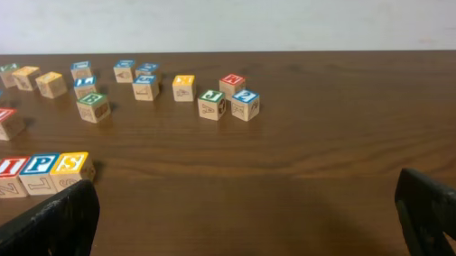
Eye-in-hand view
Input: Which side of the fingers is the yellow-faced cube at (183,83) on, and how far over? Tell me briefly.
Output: Around 8.7 cm to the left.
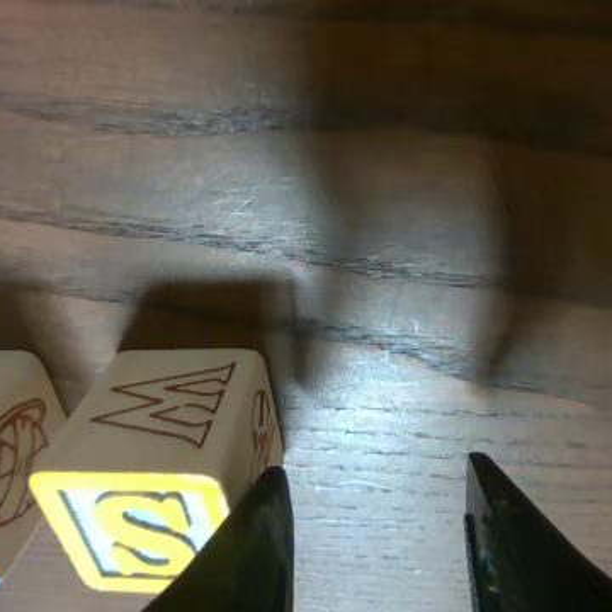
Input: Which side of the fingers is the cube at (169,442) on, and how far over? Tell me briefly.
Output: Around 3.0 cm to the left.
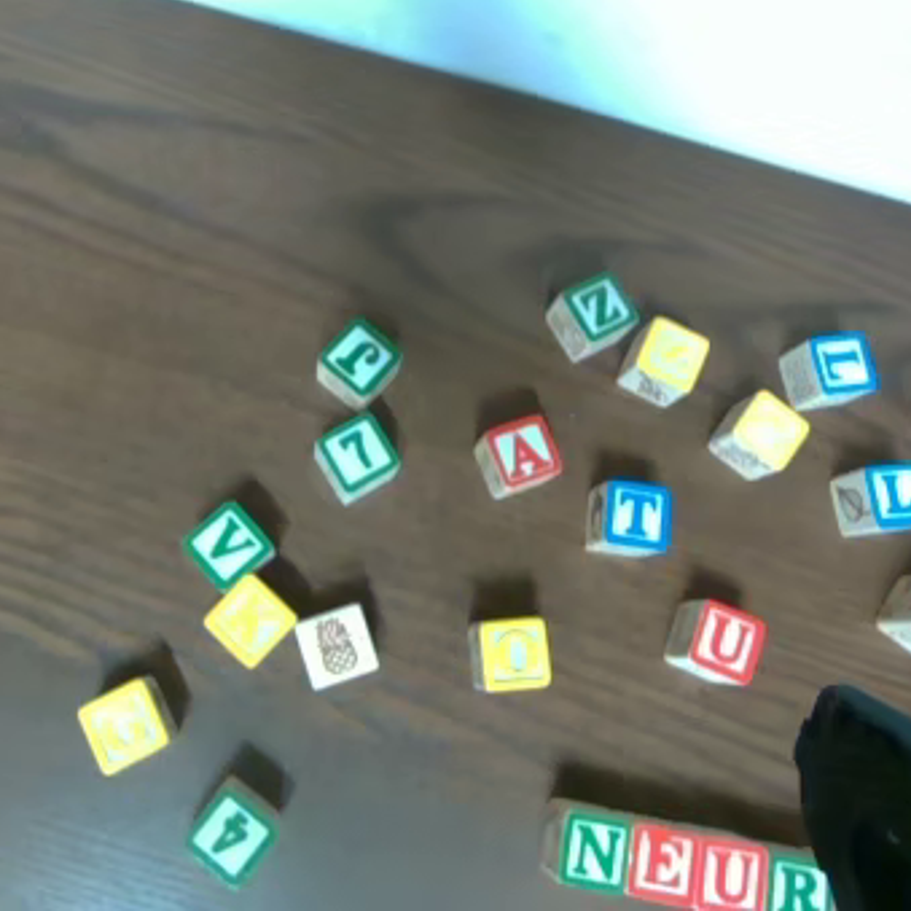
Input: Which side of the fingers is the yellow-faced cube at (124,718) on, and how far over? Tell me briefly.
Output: Around 10.4 cm to the left.
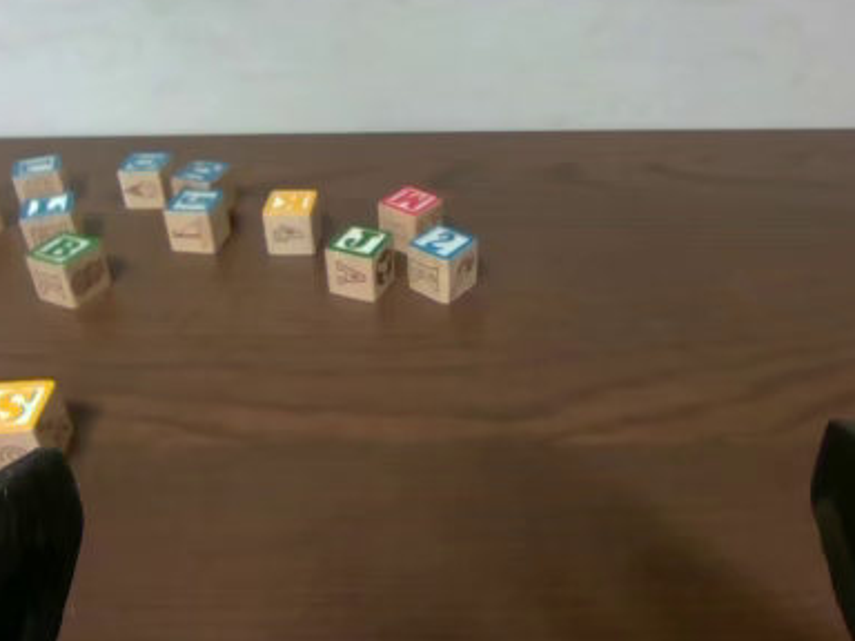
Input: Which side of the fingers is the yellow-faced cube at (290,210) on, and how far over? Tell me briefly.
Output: Around 8.7 cm to the left.
